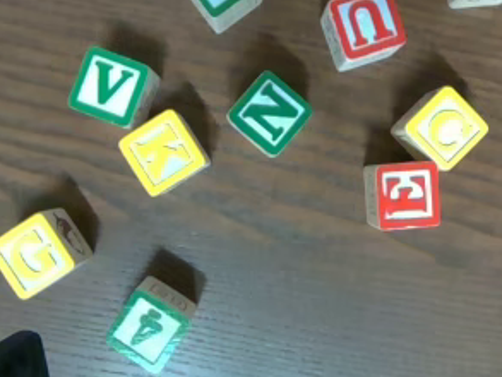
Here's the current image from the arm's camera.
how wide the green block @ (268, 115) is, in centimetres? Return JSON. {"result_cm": 3.0}
